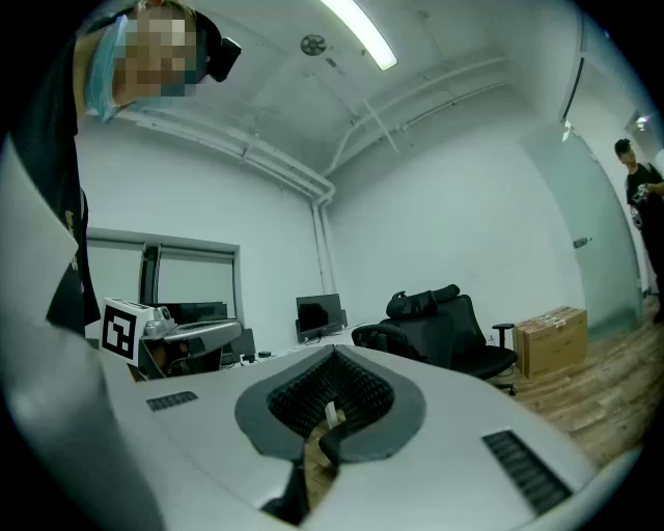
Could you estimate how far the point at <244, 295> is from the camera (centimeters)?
Approximately 140.4 centimeters.
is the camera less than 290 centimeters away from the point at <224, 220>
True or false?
True.
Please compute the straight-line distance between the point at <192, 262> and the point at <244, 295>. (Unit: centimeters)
Approximately 62.7 centimeters.
